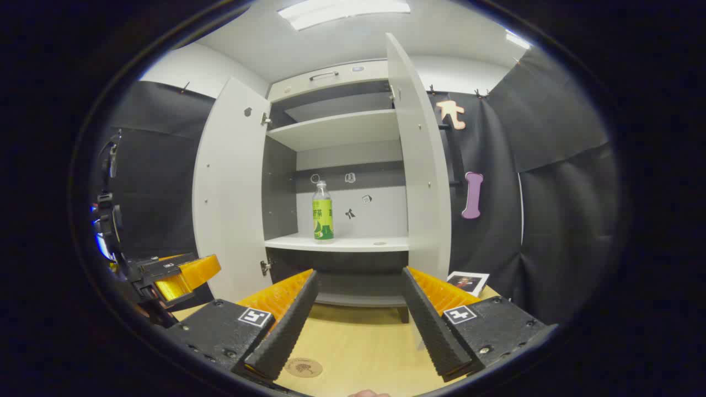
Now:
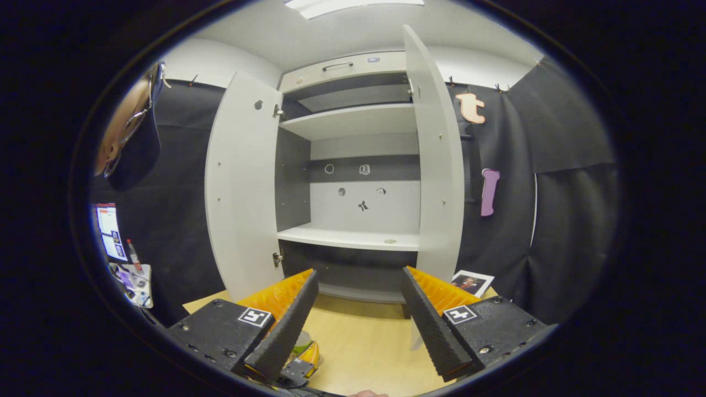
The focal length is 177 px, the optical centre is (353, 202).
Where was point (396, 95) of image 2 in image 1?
[379, 103]
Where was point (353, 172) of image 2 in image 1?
[339, 181]
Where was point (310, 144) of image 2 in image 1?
[296, 154]
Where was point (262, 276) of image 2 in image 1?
[250, 285]
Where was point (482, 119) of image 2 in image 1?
[462, 124]
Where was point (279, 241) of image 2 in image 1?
[267, 249]
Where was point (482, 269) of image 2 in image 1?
[476, 269]
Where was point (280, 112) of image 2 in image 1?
[268, 121]
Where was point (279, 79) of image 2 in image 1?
[268, 89]
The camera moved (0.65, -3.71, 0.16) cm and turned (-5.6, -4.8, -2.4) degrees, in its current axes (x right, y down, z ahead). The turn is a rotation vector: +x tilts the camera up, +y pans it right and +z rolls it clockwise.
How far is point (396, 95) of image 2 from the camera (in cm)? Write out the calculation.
Same point in image 1: (379, 103)
Lens distortion: too large to triangulate
Estimated depth: about 56.2 cm
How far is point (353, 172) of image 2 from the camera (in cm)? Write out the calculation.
Same point in image 1: (339, 181)
Lens distortion: small
With the camera's turn undone = (339, 181) rotated by (5.6, 4.8, 2.4) degrees = (355, 163)
Disparity in y = 163 - 172 = -9 px, too small to triangulate
Estimated depth: about 74.0 cm
